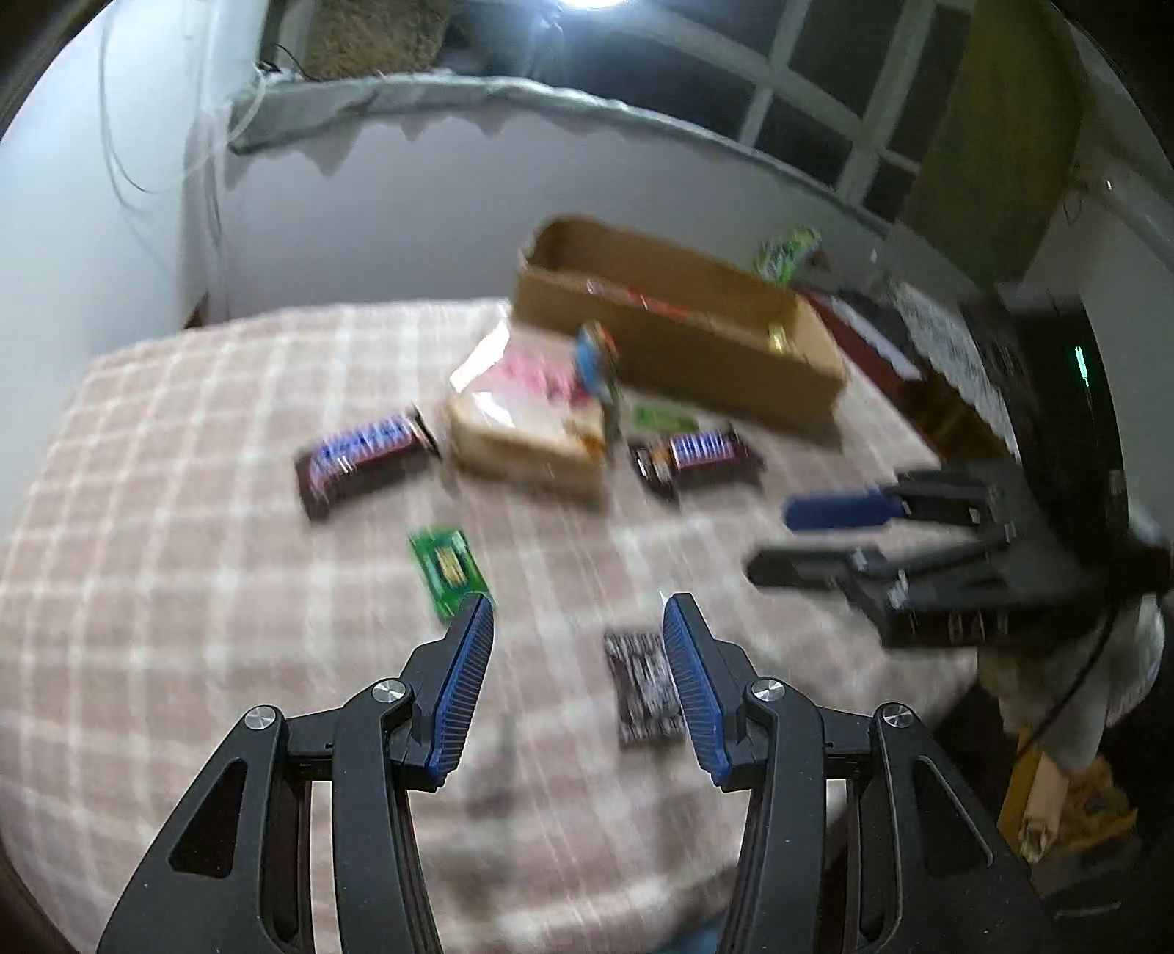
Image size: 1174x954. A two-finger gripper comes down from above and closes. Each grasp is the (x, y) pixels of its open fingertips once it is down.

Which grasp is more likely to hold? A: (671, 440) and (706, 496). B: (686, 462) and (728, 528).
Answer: A

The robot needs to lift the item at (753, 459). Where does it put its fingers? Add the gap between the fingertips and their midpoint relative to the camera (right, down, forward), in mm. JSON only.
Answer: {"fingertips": [[641, 426], [759, 506]], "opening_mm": 88, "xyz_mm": [74, -14, 268]}

